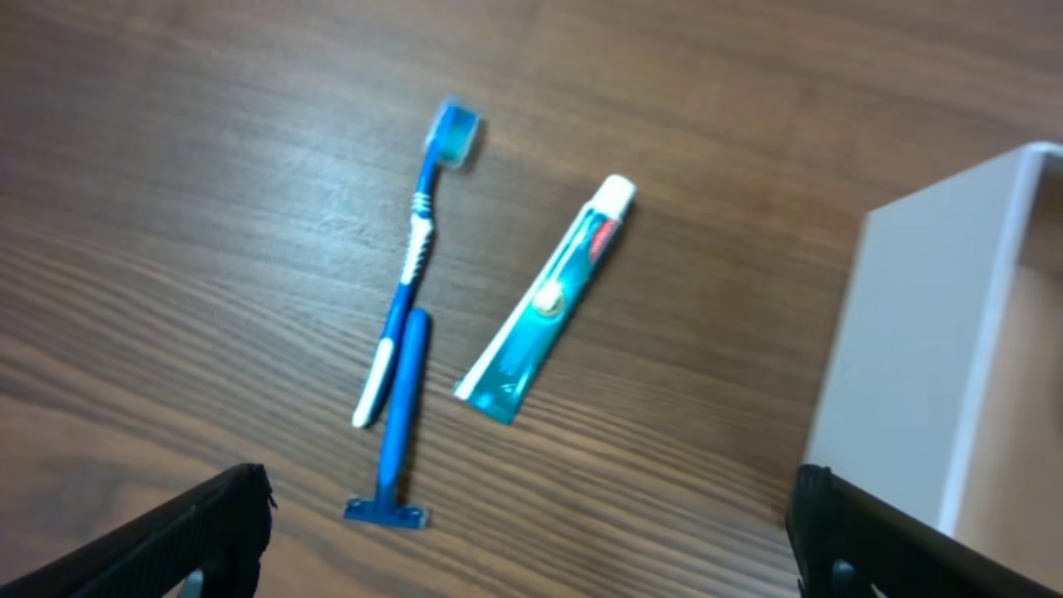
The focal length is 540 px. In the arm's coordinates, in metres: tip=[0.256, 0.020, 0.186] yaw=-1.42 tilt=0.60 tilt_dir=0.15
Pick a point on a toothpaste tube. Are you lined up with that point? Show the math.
Toothpaste tube: at (492, 387)
Spot straight below the gripper: (529, 415)
Offset right in the image ≈ -0.020 m
Offset up in the image ≈ 0.015 m
Image right, in the arm's axes = (cos(yaw), sin(yaw)) = (cos(-1.42), sin(-1.42)) = (0.150, -0.989)
Image up, in the arm's axes = (-sin(yaw), cos(yaw)) = (0.989, 0.150)
Move = offset right × image right + offset up × image up = -0.020 × (0.150, -0.989) + 0.015 × (0.989, 0.150) = (0.012, 0.022) m
Goal = tip + move = (0.256, 0.020) + (0.012, 0.022) = (0.268, 0.042) m
Distance to move = √(0.012² + 0.022²) = 0.025 m
Lined up (within 0.02 m)? 0.025 ≥ 0.02, so no
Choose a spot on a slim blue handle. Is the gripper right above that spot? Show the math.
Slim blue handle: at (416, 339)
Spot straight below the gripper: (529, 415)
Offset right in the image ≈ -0.060 m
Offset up in the image ≈ 0.039 m
Image right, in the arm's axes = (cos(yaw), sin(yaw)) = (cos(-1.42), sin(-1.42)) = (0.150, -0.989)
Image up, in the arm's axes = (-sin(yaw), cos(yaw)) = (0.989, 0.150)
Move = offset right × image right + offset up × image up = -0.060 × (0.150, -0.989) + 0.039 × (0.989, 0.150) = (0.030, 0.065) m
Goal = tip + move = (0.256, 0.020) + (0.030, 0.065) = (0.286, 0.085) m
Distance to move = √(0.030² + 0.065²) = 0.072 m
Lined up (within 0.02 m)? 0.072 ≥ 0.02, so no
